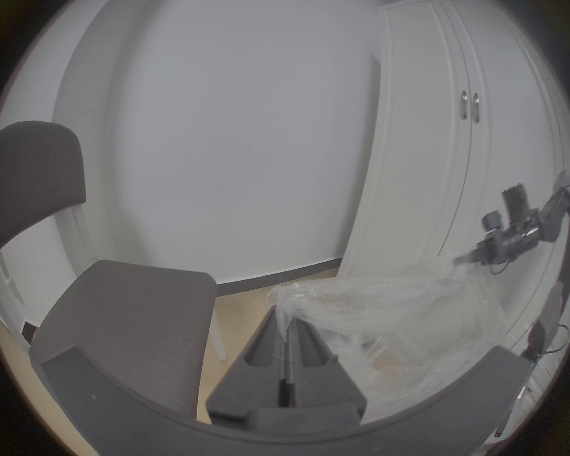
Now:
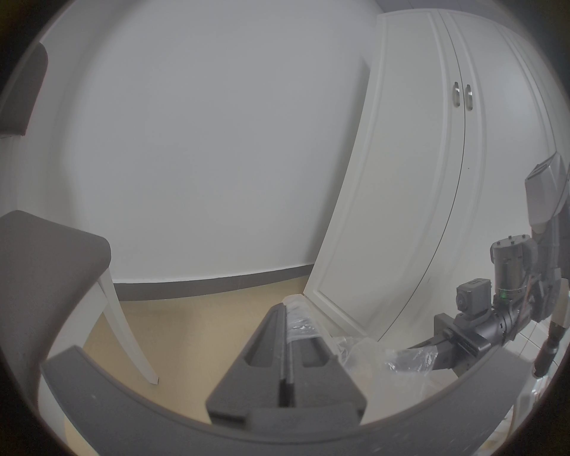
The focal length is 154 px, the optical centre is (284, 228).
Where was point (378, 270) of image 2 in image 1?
[392, 267]
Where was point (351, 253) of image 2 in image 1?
[370, 253]
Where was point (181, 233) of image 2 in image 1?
[234, 246]
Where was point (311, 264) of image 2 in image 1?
[340, 257]
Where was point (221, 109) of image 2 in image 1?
[253, 145]
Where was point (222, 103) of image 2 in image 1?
[252, 140]
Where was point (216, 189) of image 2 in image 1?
[258, 210]
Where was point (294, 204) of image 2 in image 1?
[322, 210]
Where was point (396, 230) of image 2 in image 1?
[405, 236]
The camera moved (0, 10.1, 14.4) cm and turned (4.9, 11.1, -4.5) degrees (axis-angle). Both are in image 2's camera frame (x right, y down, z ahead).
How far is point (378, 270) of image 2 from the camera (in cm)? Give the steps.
Same point in image 1: (392, 267)
Lens distortion: too large to triangulate
Depth by eye ≈ 45.4 cm
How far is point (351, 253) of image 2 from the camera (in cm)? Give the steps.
Same point in image 1: (370, 253)
Lens distortion: too large to triangulate
Depth by eye ≈ 53.8 cm
